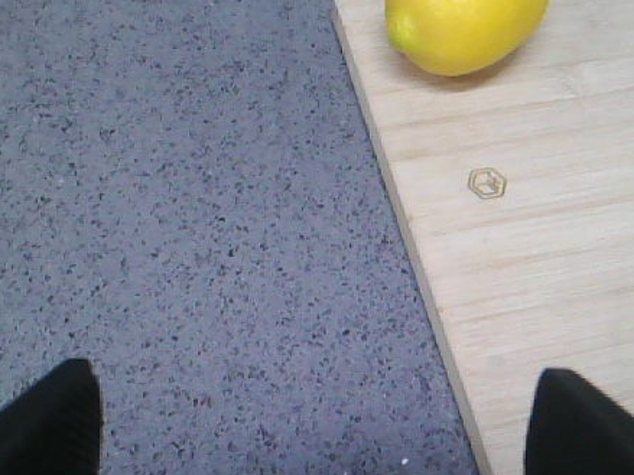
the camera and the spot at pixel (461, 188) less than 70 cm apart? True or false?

True

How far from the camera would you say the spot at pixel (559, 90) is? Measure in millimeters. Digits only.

341

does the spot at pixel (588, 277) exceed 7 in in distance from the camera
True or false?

True

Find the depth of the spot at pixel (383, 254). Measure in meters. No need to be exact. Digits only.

0.31

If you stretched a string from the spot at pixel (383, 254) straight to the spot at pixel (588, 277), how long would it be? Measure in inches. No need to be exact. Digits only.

3

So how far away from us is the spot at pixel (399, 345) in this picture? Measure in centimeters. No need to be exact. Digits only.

29

